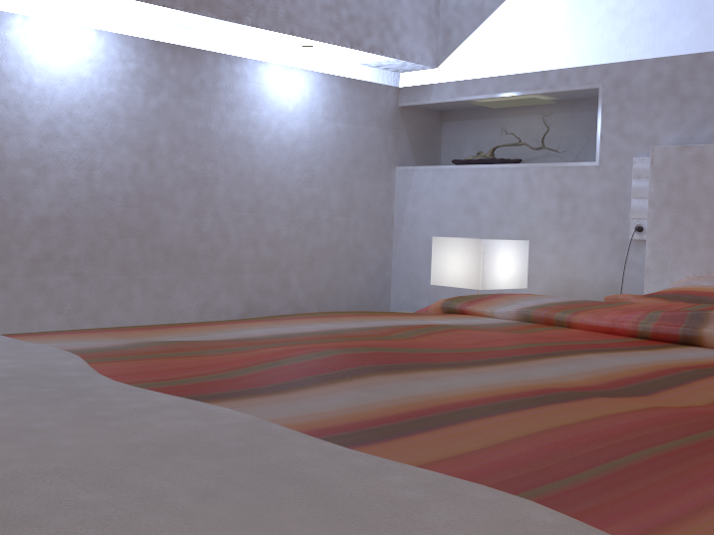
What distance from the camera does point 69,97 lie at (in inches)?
113

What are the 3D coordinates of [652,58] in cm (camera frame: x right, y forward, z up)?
(103, 305, 73)

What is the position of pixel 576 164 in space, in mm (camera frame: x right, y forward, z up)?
(817, 3278, 382)

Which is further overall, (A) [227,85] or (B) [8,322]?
(A) [227,85]

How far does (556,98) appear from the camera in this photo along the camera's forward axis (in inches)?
141

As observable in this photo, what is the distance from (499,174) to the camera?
11.6ft

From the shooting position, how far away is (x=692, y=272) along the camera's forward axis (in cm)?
286

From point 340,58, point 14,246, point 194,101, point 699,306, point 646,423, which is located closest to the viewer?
point 646,423

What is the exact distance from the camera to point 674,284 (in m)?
2.88

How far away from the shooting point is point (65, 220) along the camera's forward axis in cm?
290

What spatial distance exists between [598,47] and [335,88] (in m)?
1.08

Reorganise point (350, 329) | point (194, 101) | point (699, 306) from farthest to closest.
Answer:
point (194, 101)
point (699, 306)
point (350, 329)

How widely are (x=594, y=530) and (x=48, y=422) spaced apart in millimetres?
482

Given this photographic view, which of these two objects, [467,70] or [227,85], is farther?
[467,70]

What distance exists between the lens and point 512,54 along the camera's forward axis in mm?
3487

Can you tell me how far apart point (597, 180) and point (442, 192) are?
747 mm

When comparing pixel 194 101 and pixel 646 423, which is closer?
pixel 646 423

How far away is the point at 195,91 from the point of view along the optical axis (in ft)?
10.5

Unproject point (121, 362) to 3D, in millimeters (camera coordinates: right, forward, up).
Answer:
(-326, 1225, -131)

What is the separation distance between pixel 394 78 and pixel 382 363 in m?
2.84

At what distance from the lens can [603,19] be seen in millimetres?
3190

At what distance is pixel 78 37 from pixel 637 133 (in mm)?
1939

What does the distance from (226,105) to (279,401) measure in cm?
246
